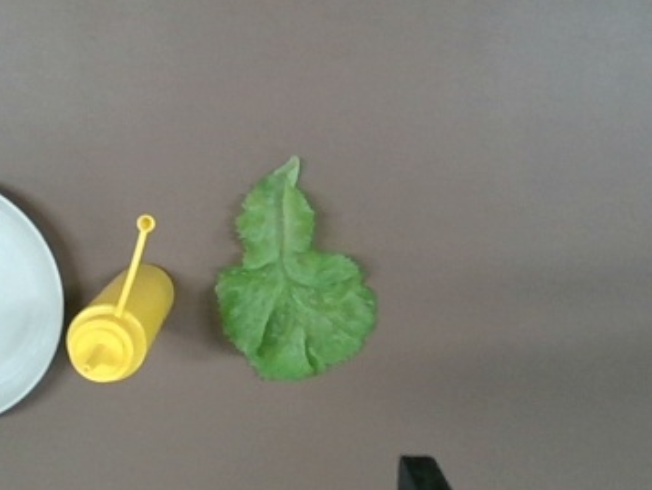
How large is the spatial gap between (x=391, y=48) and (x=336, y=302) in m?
0.195

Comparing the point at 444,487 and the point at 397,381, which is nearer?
the point at 444,487

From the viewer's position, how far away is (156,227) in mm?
538

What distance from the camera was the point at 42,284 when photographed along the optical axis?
0.526 m

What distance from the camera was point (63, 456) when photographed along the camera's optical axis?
560 millimetres

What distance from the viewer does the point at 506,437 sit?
1.938 feet

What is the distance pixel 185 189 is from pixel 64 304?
13.3cm

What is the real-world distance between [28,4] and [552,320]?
0.471 m

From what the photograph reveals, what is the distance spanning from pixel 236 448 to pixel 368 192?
0.231m

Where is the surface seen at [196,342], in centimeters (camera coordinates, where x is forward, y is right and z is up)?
(55.6, -10.3, -7.7)

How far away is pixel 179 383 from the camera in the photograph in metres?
0.560

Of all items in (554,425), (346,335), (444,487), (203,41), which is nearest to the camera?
(444,487)

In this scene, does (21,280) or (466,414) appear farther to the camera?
(466,414)

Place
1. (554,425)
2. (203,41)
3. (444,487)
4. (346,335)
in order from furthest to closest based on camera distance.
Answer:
(554,425) → (346,335) → (203,41) → (444,487)

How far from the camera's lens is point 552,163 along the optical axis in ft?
1.828

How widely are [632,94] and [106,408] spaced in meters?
0.474

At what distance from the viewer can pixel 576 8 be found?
539mm

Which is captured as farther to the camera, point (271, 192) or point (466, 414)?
point (466, 414)

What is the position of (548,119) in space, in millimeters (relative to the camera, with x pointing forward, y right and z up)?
(551, 167, 95)

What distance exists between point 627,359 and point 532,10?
0.281 meters

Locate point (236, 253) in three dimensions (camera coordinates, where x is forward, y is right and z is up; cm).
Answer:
(54.7, -7.0, -0.6)

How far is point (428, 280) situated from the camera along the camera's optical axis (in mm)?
564

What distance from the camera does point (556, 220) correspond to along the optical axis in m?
0.565
